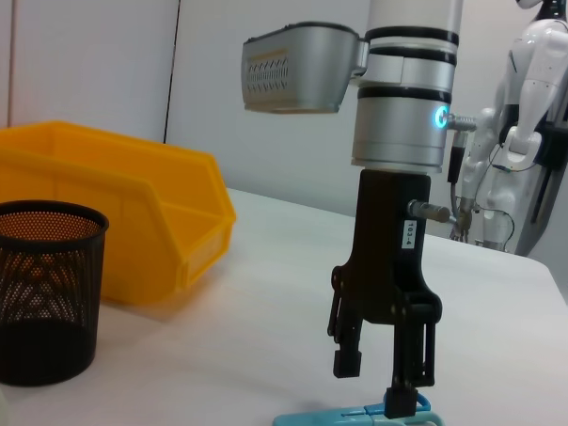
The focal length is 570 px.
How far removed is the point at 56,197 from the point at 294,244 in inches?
12.71

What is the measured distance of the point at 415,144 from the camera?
12.88 inches

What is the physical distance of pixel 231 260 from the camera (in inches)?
25.22

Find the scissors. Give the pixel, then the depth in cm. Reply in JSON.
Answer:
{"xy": [356, 421], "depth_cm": 39.2}

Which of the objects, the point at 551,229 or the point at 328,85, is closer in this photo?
the point at 328,85

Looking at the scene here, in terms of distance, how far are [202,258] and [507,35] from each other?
7.945 feet

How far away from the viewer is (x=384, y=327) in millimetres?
549

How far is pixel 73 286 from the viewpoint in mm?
376

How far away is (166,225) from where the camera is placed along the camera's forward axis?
461mm

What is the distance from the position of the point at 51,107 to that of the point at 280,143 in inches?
15.13

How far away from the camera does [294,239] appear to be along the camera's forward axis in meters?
0.743

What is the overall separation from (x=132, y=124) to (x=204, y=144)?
150 millimetres

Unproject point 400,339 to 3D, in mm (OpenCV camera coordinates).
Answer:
(67, 73, 336)

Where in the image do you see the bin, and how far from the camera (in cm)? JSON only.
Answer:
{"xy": [122, 201], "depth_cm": 46.5}

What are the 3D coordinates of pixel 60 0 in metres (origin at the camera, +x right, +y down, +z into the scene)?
(-0.231, -0.220, 0.595)

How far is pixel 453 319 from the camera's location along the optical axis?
593 mm

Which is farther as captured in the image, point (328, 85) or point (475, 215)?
point (475, 215)

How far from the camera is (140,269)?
483 millimetres

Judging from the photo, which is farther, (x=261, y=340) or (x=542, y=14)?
(x=542, y=14)

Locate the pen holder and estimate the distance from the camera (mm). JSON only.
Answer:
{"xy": [41, 285], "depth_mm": 363}
